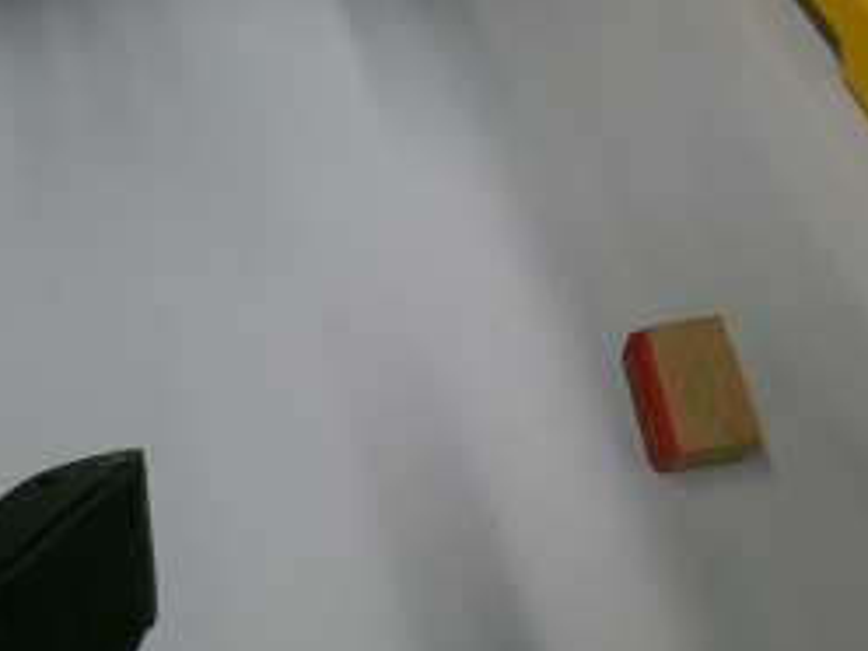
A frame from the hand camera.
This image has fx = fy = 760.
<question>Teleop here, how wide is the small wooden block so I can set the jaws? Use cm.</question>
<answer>2.6 centimeters.</answer>
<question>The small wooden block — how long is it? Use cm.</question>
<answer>3.8 centimeters.</answer>
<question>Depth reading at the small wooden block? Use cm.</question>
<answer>18.7 centimeters.</answer>
